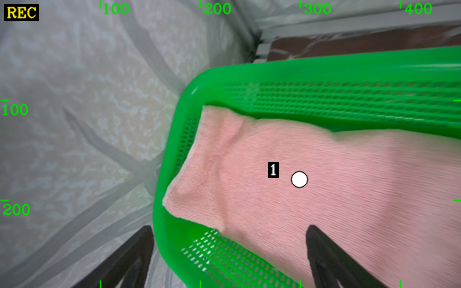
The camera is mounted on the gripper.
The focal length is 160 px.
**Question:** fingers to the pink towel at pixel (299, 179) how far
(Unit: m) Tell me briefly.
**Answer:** Something like 0.142 meters.

